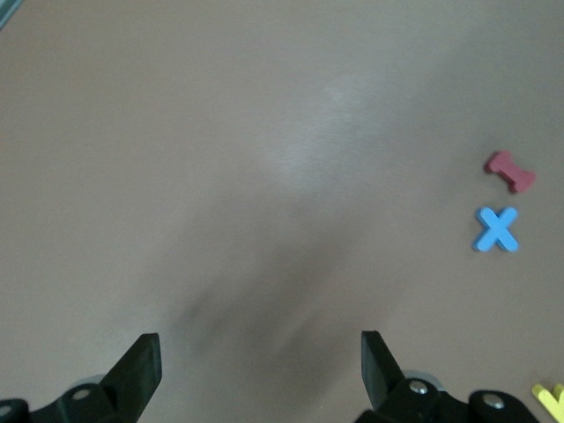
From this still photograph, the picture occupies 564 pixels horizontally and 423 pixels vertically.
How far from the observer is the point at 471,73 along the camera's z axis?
0.803 feet

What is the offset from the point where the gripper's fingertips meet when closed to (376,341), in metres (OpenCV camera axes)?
(0.048, -0.009, -0.029)

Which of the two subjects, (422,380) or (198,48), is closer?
(422,380)

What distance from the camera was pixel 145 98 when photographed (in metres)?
0.256

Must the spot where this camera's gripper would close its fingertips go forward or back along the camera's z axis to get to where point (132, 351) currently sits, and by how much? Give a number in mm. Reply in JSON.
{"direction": "back", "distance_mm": 34}

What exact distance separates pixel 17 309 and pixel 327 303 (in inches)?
9.73

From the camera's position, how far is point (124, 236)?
263mm

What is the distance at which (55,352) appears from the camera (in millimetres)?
271

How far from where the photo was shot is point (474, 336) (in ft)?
0.843

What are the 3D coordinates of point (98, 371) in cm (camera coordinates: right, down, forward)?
(-14.9, 12.7, 27.1)

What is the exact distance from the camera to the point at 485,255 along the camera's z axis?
253 millimetres

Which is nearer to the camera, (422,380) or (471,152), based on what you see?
(422,380)

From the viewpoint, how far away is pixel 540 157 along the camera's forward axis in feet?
0.809

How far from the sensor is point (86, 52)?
0.838ft

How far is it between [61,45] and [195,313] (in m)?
0.228

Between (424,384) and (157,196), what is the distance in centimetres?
22.0

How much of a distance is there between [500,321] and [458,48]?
204 mm

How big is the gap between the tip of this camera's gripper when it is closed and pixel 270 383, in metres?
0.126

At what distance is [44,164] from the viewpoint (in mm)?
262

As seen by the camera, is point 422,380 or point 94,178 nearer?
point 422,380

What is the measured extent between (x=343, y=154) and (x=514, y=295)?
0.167 m

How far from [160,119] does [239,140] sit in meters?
0.062

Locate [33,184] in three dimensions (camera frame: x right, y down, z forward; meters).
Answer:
(-0.196, -0.022, 0.264)

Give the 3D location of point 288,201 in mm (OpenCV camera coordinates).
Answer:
(4, -9, 256)

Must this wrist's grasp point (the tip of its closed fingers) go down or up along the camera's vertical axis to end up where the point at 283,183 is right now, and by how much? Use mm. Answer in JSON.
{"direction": "up", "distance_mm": 82}
